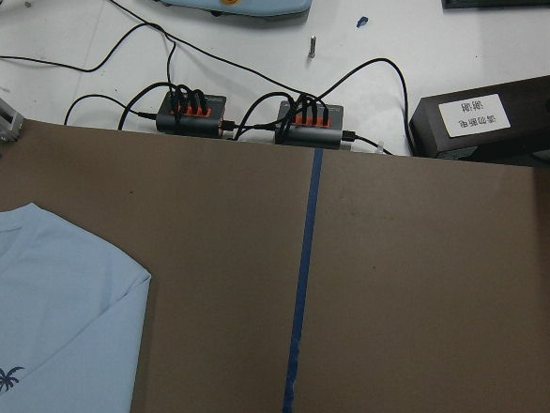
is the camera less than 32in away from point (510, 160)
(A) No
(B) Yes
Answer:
B
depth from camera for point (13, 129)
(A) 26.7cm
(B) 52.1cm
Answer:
B
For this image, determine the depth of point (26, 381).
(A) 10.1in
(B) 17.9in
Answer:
B
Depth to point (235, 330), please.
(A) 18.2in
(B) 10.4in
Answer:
A
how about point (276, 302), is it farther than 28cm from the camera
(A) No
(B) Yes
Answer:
B
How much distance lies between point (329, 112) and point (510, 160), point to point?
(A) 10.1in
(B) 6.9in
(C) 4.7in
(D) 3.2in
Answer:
A
